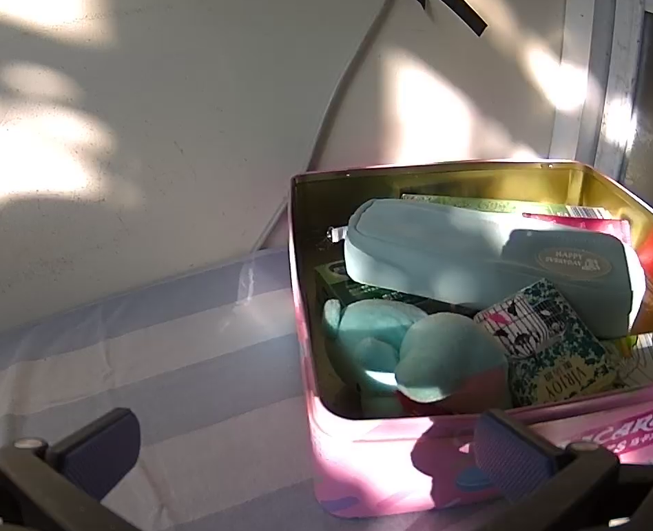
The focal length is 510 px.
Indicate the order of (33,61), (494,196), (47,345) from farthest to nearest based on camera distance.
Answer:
(494,196) → (47,345) → (33,61)

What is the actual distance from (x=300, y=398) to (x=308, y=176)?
0.216 meters

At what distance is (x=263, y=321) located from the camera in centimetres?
38.2

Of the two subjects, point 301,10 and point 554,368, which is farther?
point 301,10

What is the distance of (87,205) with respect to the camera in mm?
380

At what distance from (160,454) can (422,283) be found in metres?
0.195

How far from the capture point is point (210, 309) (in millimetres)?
397

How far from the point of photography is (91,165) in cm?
36.7

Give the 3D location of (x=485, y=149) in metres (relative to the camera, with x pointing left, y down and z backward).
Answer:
(-0.187, -0.137, -0.577)

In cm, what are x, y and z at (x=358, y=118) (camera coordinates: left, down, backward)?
(-3.1, -13.8, -47.0)

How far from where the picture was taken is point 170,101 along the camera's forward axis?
0.377m

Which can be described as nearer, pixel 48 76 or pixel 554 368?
pixel 554 368

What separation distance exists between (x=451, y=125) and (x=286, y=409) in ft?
1.208

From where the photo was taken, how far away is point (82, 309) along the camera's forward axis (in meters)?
0.402

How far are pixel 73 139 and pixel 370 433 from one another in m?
0.306

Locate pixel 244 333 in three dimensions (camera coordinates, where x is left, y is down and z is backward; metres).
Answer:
(0.059, 0.049, -0.369)

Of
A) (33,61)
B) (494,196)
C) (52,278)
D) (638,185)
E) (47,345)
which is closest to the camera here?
(33,61)

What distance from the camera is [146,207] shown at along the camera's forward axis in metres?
0.408

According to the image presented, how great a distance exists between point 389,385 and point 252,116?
10.74 inches

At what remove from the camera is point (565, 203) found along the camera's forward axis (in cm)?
49.1

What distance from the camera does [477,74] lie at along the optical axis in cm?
51.8

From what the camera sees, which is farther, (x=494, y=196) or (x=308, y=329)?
(x=494, y=196)

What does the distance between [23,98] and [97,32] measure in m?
0.072
